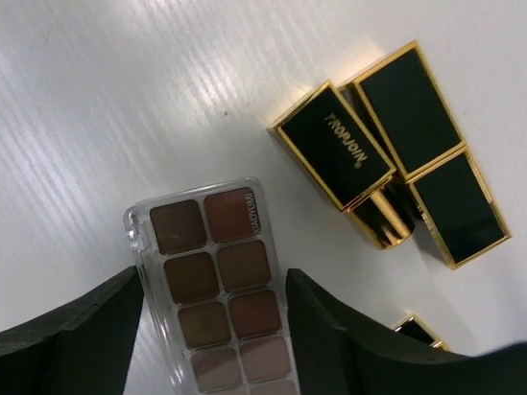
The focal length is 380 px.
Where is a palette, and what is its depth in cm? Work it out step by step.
Pixel: (202, 242)
Edges: (163, 343), (285, 316)
Size in the image = √((285 - 163)² + (343 - 316)²) = 125 px
Real size ≈ 4.9 cm
Distance = focal length × real size / size in the image = 380 × 4.9 / 125 = 14.9 cm
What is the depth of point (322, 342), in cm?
9.7
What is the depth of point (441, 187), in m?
0.122
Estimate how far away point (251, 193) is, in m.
0.138
